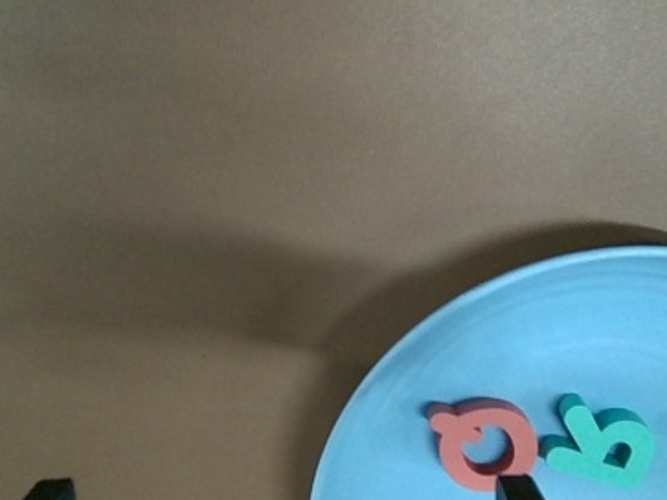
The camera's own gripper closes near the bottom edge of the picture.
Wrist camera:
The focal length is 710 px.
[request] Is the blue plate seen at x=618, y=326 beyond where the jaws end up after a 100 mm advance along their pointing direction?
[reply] nope
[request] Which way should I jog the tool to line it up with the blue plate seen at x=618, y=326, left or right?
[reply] right
